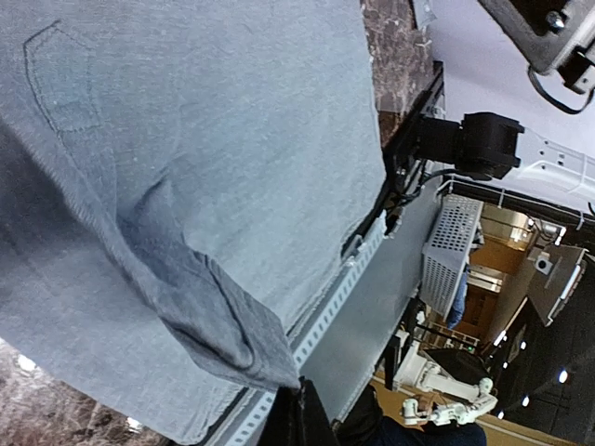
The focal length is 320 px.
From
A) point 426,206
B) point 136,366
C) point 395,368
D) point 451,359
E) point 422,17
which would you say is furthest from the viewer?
point 451,359

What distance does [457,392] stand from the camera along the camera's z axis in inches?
31.34

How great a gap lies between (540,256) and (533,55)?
84.3 cm

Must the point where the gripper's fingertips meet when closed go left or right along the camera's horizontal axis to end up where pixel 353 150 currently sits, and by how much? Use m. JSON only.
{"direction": "right", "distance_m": 0.056}

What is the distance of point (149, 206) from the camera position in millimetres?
132

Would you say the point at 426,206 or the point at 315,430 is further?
the point at 426,206

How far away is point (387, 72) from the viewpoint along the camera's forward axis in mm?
316

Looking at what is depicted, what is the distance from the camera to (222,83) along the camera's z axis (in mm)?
151

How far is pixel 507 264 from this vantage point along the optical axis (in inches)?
143.71

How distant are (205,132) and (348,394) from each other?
0.565 metres

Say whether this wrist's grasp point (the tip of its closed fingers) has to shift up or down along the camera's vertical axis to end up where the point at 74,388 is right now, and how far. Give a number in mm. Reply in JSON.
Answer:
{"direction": "down", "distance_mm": 33}

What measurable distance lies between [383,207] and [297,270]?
0.197 meters

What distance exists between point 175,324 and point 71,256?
0.205ft

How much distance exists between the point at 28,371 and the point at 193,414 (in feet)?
0.392

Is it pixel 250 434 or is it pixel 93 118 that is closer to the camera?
pixel 93 118

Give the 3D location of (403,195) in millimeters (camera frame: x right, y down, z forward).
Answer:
(163, -41, 437)

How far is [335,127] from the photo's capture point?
247 mm

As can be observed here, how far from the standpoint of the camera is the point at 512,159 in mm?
321

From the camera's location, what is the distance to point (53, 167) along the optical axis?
94 mm

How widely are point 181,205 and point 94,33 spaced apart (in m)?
0.090

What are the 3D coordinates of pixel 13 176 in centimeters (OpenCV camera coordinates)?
(-9.9, -1.7, 8.4)

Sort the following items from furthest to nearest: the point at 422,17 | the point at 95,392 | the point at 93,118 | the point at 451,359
the point at 451,359 → the point at 422,17 → the point at 95,392 → the point at 93,118

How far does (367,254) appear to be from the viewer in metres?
0.390

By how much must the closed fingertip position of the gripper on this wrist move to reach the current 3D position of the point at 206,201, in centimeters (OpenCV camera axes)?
(-4.6, -6.6, 7.1)

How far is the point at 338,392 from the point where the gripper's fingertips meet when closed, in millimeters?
468

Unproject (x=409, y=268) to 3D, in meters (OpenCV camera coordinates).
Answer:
(0.252, 0.094, 0.634)

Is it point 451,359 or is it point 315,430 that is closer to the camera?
point 315,430
